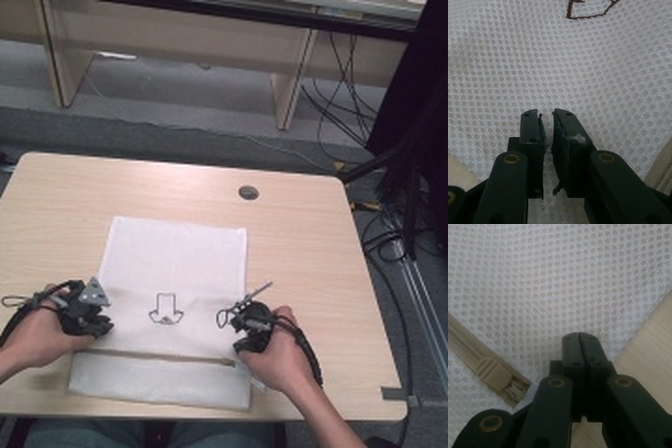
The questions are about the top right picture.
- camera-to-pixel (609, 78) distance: 134 millimeters
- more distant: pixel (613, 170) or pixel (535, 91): pixel (535, 91)
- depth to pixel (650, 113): 123 millimeters
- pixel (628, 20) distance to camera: 142 millimeters
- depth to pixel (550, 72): 135 millimeters
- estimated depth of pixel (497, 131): 122 millimeters
